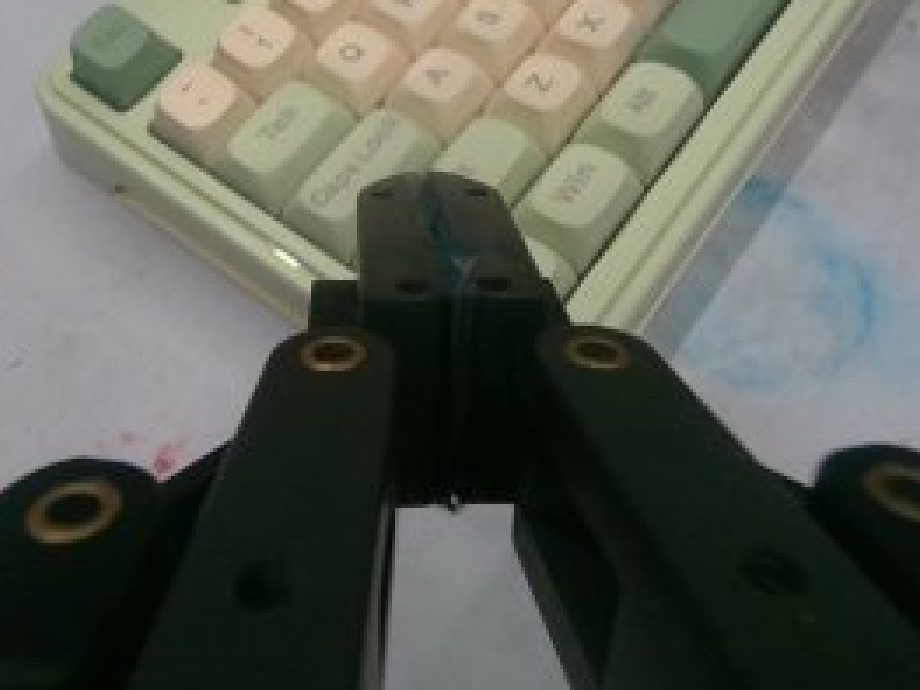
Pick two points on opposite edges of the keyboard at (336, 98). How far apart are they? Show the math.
Actual size ≈ 16.7 cm
Edge pixels: (40, 98), (799, 98)
Size in pixels = 799 − 40 = 759 px
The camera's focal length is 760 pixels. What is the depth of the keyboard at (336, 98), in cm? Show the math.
Distance from the camera = focal length × actual size / size in pixels = 760 × 16.7 / 759 = 16.7 cm
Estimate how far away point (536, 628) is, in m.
0.135
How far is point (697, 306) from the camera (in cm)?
15.6
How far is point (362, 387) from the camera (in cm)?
7.4
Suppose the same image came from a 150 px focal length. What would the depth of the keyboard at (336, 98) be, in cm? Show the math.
Distance from the camera = focal length × actual size / size in pixels = 150 × 16.7 / 759 = 3.3 cm
